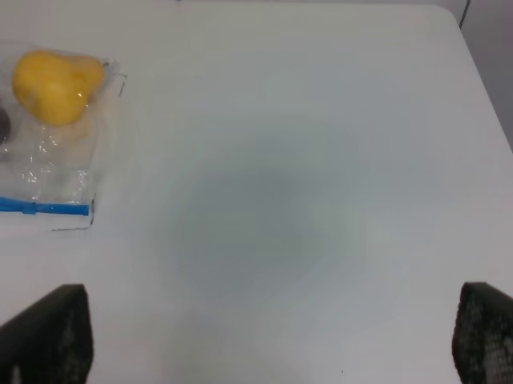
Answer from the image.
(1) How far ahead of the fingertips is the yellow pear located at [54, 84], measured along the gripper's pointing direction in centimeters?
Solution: 38.2
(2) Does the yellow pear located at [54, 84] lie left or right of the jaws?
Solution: left
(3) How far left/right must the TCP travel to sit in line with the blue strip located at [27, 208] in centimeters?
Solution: left 20.8
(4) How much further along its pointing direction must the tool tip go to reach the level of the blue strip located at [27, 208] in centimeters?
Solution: 30.3
